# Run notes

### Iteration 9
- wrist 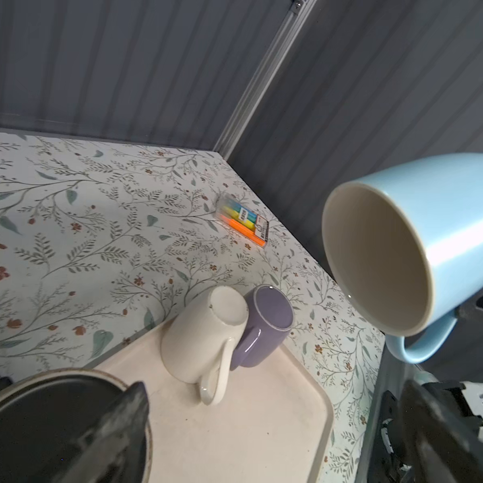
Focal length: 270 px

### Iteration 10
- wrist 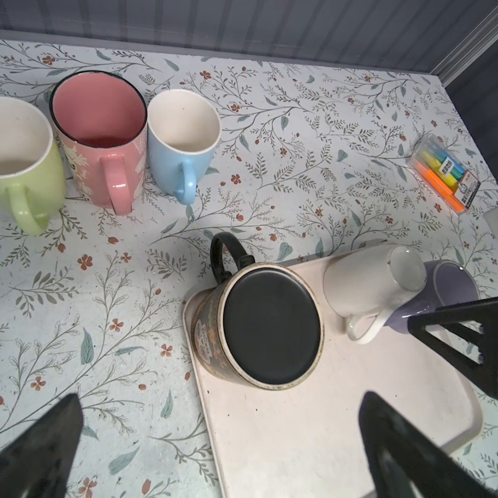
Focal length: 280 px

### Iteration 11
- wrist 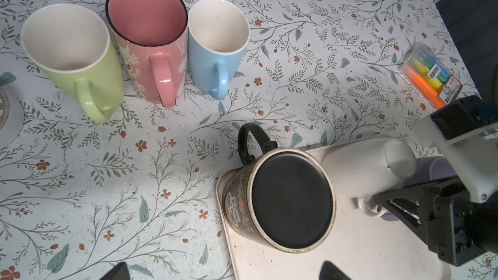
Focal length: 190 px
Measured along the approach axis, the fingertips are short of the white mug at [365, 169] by 18 centimetres.
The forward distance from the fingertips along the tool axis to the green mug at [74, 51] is 22 centimetres.
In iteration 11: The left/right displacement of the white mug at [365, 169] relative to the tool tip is 21 centimetres to the right.
